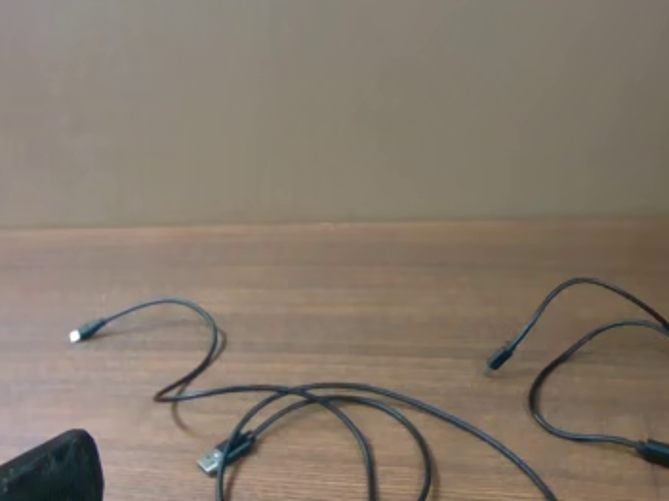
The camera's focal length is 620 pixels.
The lateral correction needed for the plug located at column 212, row 460 is to the left.
